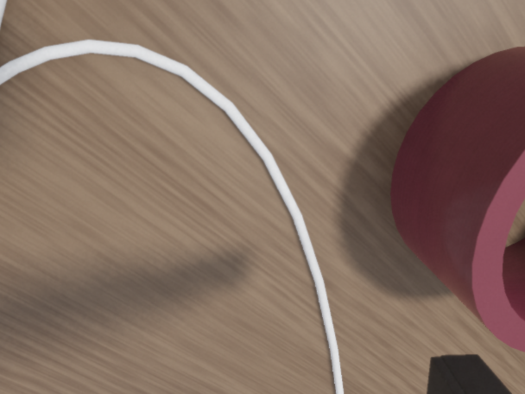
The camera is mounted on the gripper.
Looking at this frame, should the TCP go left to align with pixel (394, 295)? no
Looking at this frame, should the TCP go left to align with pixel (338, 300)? no
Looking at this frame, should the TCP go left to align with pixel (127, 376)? yes
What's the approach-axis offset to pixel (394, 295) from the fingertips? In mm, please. Still 85 mm.
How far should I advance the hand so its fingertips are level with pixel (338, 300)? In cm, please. Something like 8.0 cm.
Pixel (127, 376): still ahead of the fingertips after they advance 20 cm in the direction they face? no
